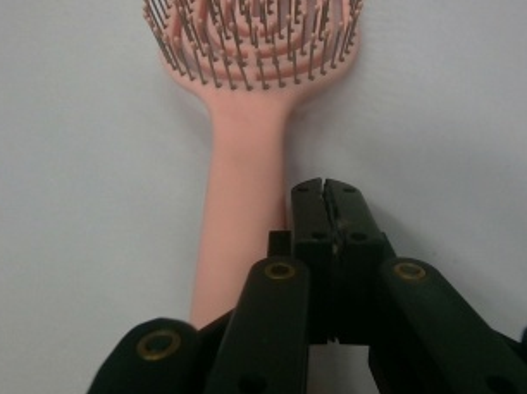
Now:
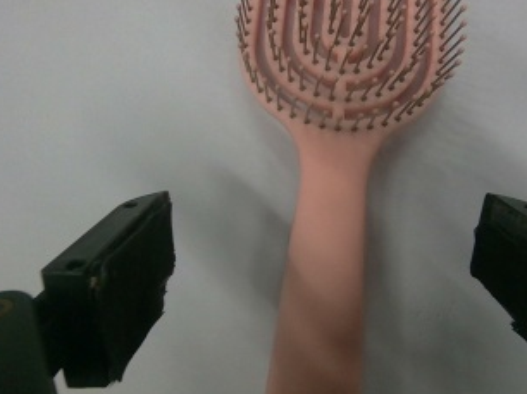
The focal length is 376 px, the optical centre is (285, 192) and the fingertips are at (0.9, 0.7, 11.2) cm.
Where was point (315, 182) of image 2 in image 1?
[228, 137]
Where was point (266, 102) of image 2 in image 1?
[179, 76]
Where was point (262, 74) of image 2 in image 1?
[178, 57]
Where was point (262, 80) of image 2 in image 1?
[177, 59]
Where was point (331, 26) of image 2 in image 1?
[242, 9]
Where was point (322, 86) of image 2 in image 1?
[236, 58]
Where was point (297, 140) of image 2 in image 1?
[208, 103]
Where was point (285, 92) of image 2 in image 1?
[196, 65]
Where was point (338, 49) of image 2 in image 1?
[250, 25]
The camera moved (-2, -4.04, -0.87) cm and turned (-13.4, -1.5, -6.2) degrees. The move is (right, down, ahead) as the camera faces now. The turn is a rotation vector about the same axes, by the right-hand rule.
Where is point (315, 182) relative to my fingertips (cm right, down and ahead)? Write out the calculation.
Same point in image 1: (228, 137)
Lens distortion: small
Corrected for the turn = (228, 137) rotated by (13.4, 1.5, 6.2) degrees = (246, 37)
Shift in y = 37 - 182 = -145 px
Pixels from centre = 37 - 192 = -155 px
Depth = (focal length * move down - pixels from centre * move ahead) / shift = (376 * (-4.04) - (-155) * (-0.87)) / (-145) = (-1519.04 - 134.85) / (-145) = -1653.89 / (-145) = 11.4 cm
Right of the camera = (x - centre x) * depth / focal length = (315 - 285) * 11.4 / 376 = 0.9 cm
Down from the camera = (y - centre y) * depth / focal length = (182 - 192) * 11.4 / 376 = -0.3 cm
Offset = (right, down, depth) - fingertips = (0.9, -0.3, 11.4) - (0.9, 0.7, 11.2) = (0.0, -1.0, 0.2) cm
Between the fingers? yes
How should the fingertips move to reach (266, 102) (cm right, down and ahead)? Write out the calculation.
Same point in image 1: (179, 76)
Lens distortion: small
Corrected for the turn = (179, 76) rotated by (13.4, 1.5, 6.2) degrees = (198, -40)
Shift in y = -40 - 102 = -142 px
Pixels from centre = -40 - 192 = -232 px
Depth = (focal length * move down - pixels from centre * move ahead) / shift = (376 * (-4.04) - (-232) * (-0.87)) / (-142) = (-1519.04 - 201.84) / (-142) = -1720.88 / (-142) = 12.1 cm
Right of the camera = (x - centre x) * depth / focal length = (266 - 285) * 12.1 / 376 = -0.6 cm
Down from the camera = (y - centre y) * depth / focal length = (102 - 192) * 12.1 / 376 = -2.9 cm
Offset = (right, down, depth) - fingertips = (-0.6, -2.9, 12.1) - (0.9, 0.7, 11.2) = (-1.5, -3.6, 0.9) cm
Between the fingers? no
